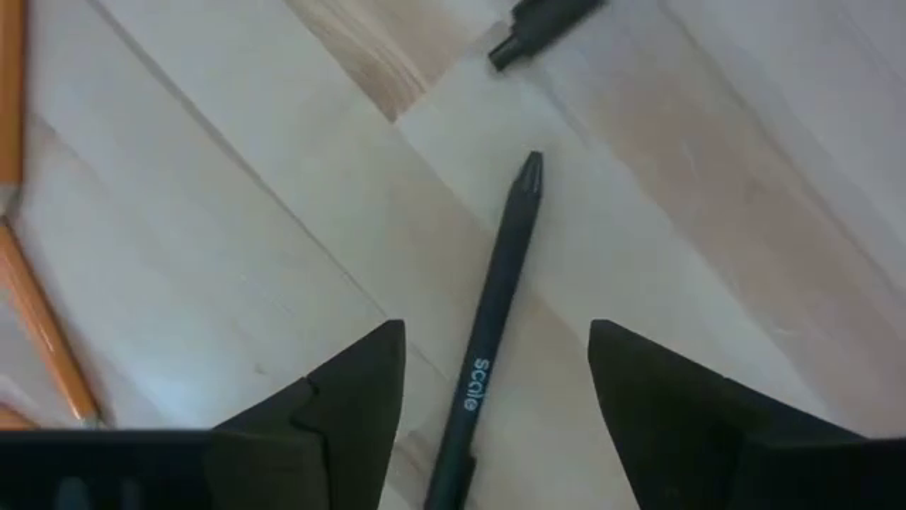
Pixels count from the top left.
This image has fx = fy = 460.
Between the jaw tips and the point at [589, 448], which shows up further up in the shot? the jaw tips
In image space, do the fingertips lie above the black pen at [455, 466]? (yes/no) yes
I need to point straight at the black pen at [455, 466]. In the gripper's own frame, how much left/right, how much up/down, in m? 0.011 meters left, then 0.064 meters down
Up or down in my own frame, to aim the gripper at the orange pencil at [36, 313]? down
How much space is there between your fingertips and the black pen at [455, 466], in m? 0.069 meters
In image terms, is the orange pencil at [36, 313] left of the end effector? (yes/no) yes
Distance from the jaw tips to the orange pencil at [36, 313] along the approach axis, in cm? 5.1 centimeters
